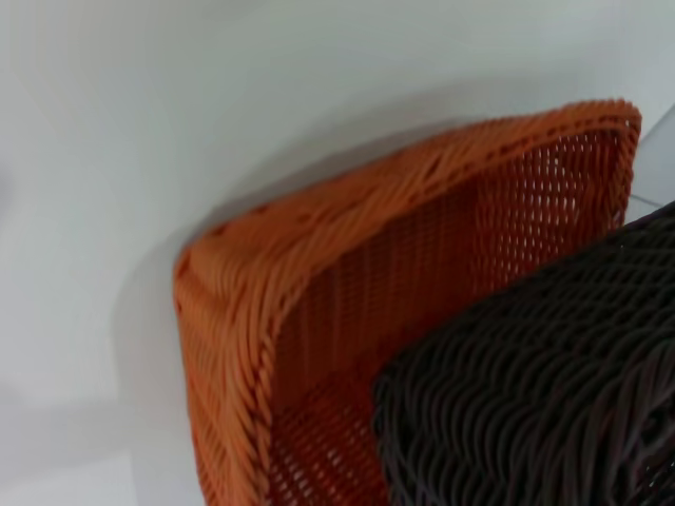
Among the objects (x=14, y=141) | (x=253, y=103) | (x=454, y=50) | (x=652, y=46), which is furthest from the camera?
(x=652, y=46)

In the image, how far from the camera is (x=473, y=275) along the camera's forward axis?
45.6 cm

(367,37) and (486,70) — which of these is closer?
(367,37)

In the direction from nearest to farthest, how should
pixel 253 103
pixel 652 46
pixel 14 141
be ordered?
pixel 14 141 < pixel 253 103 < pixel 652 46

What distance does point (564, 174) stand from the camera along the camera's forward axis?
0.398 meters

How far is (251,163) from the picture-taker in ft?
0.949

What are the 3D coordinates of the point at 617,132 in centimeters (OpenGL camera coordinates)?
(15.4, 6.9, -36.3)

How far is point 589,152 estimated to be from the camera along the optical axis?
0.383m

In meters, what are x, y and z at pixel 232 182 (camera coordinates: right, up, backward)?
(-0.050, 0.032, -0.286)

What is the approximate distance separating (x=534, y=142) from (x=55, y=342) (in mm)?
222

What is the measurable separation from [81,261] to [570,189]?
0.288 m

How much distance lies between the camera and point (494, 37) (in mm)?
382

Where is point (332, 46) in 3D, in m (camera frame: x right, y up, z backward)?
(-0.005, 0.096, -0.296)

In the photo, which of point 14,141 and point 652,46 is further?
point 652,46

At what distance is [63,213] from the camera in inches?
9.30

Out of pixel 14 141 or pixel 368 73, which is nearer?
pixel 14 141

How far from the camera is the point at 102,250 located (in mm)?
253

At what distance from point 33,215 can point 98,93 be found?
0.161 feet

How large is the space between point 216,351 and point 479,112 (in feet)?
0.835

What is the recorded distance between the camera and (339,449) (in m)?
0.363

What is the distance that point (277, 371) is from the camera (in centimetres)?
34.8

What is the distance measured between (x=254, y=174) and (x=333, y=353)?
0.133m

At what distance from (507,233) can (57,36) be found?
12.11 inches
